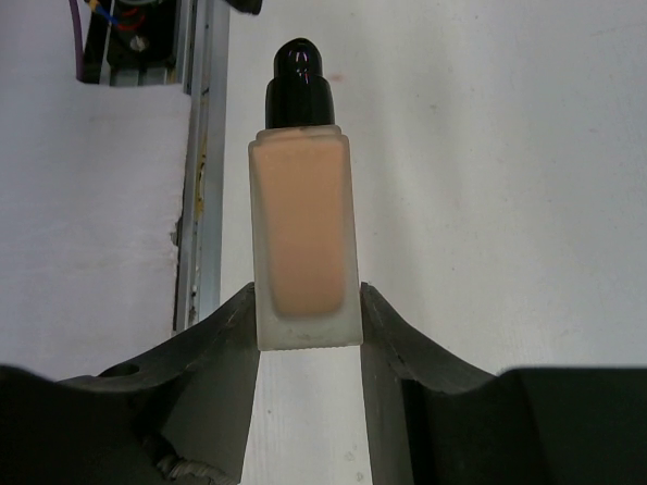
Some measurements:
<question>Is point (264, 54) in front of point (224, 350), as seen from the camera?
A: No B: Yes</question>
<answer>A: No</answer>
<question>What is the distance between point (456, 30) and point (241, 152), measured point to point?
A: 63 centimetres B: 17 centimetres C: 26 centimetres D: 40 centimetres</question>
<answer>C: 26 centimetres</answer>
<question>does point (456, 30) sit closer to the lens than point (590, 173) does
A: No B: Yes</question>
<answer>A: No</answer>
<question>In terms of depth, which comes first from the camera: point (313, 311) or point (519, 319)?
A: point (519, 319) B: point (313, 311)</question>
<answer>B: point (313, 311)</answer>
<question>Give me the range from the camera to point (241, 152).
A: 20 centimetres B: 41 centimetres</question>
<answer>B: 41 centimetres</answer>
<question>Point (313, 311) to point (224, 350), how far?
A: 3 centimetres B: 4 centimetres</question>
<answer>B: 4 centimetres</answer>
